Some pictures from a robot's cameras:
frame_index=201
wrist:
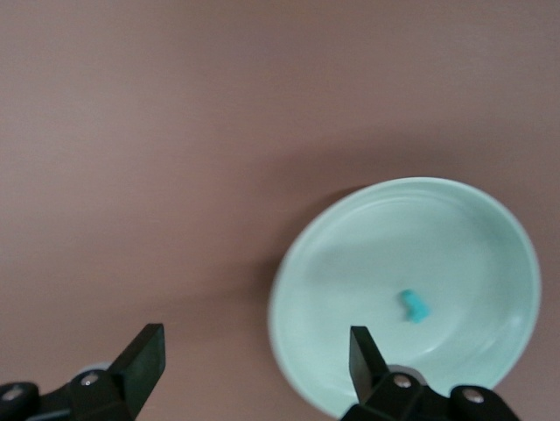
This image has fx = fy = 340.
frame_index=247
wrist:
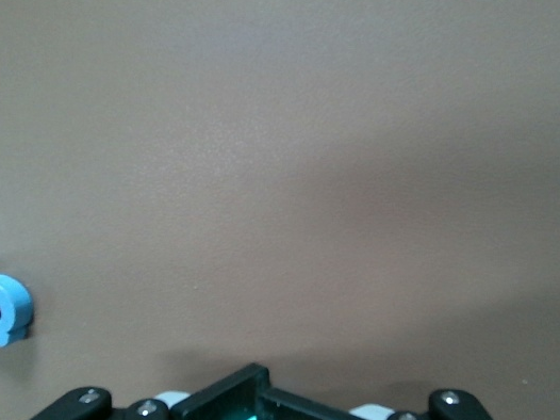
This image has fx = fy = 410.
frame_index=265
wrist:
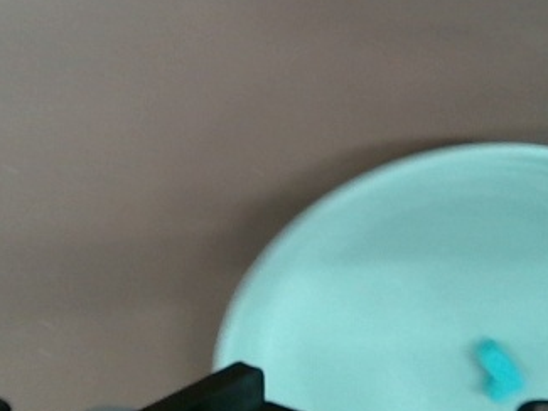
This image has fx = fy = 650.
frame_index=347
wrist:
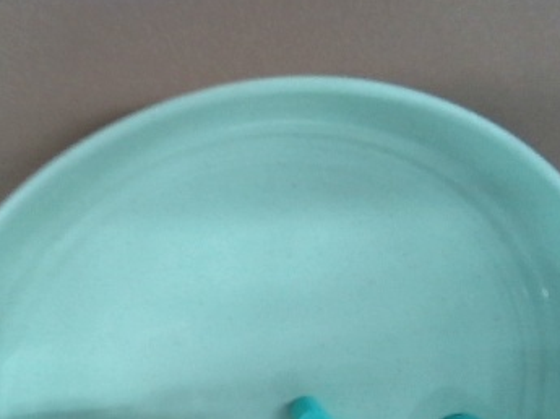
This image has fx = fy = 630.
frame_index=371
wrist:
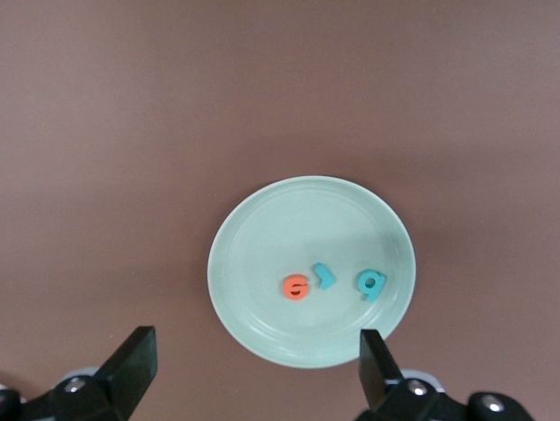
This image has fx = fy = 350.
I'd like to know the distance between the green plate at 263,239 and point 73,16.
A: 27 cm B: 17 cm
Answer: A
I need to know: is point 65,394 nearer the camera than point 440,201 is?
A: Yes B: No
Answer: A
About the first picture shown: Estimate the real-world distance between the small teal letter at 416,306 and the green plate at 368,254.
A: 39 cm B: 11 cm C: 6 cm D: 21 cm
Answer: C
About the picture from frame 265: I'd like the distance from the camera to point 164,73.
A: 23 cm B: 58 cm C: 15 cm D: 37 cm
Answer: A
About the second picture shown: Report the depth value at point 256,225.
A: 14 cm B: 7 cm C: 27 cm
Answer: A
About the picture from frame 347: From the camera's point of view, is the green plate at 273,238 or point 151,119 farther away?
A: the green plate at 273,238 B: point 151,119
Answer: A
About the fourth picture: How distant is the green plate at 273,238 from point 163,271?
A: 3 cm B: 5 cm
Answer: A
